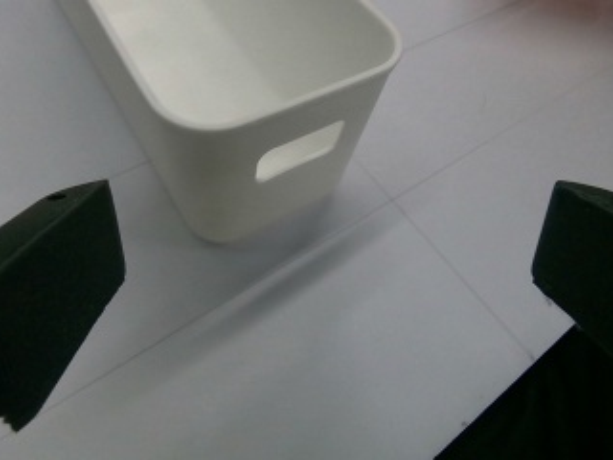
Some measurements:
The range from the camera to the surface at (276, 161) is 24 cm.
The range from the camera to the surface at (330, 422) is 18 cm.
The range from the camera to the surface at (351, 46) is 18 cm.
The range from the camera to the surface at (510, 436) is 18 cm.
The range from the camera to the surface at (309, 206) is 23 cm.
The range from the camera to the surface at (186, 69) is 26 cm.
